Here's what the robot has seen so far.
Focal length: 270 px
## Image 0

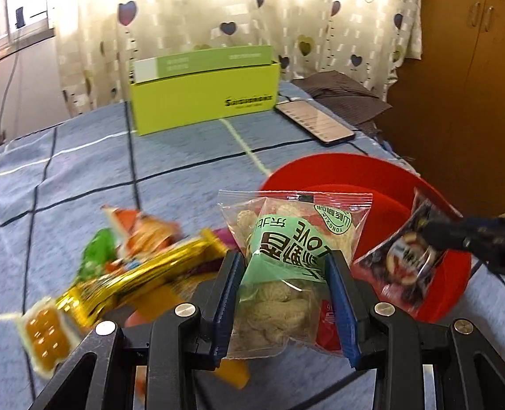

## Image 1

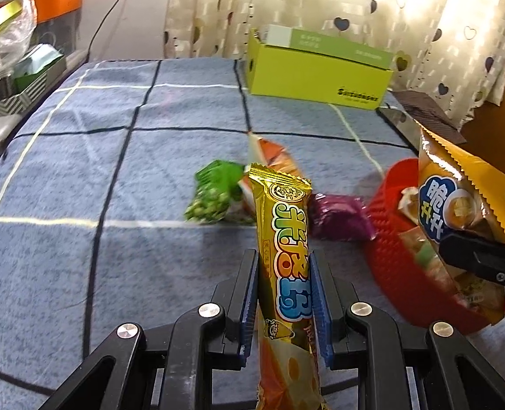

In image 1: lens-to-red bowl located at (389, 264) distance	205 mm
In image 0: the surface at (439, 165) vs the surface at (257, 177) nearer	The surface at (257, 177)
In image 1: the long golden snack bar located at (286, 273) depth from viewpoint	109 mm
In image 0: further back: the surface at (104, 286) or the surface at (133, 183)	The surface at (133, 183)
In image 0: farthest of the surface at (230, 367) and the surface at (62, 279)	The surface at (62, 279)
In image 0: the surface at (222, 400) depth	164 mm
